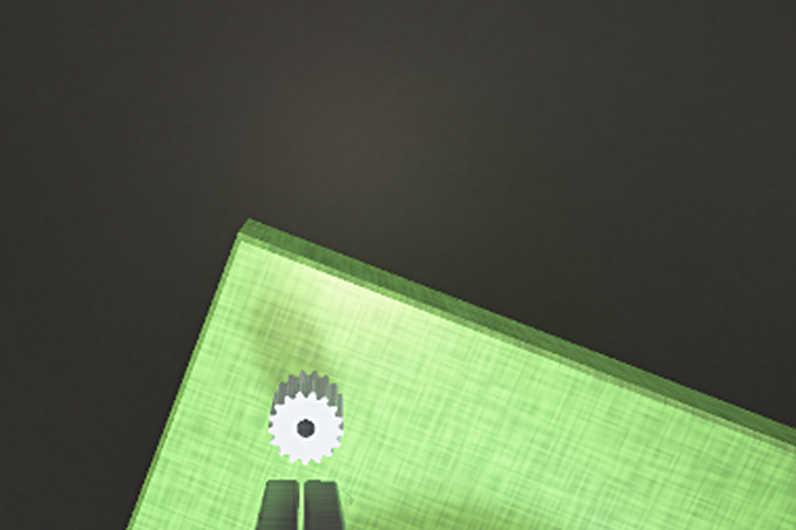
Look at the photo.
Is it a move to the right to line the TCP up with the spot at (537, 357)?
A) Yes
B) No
A)
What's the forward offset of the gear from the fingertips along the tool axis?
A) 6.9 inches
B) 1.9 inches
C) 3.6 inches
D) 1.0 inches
B)
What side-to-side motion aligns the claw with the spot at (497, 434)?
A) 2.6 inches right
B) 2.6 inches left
A)
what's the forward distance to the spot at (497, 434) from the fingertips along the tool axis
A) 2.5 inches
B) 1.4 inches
A)
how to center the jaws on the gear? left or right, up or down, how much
0.1 inches right, 0.3 inches up
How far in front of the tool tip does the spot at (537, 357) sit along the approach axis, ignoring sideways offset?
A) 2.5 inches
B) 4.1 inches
A)
